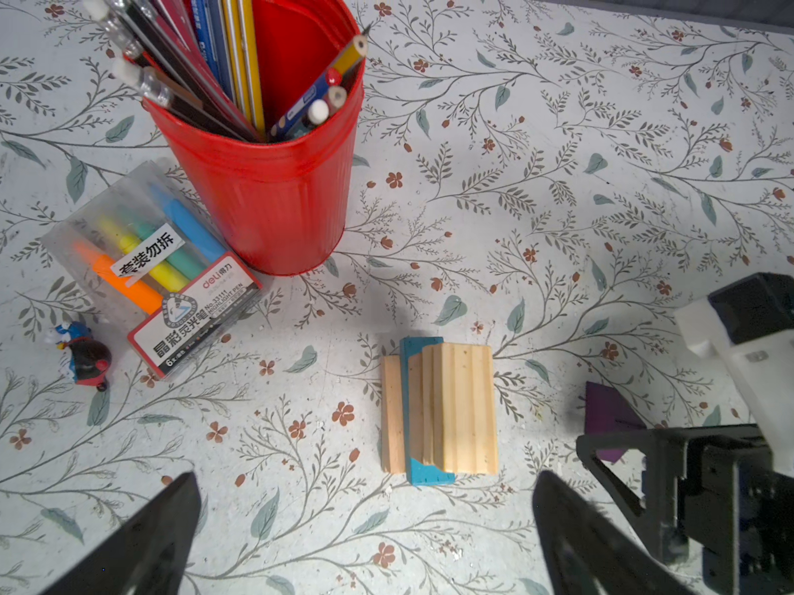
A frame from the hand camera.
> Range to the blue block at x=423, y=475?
0.217 meters.
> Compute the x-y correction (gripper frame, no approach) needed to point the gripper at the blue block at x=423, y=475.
0.039 meters right, 0.104 meters down.
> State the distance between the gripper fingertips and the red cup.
0.130 meters.
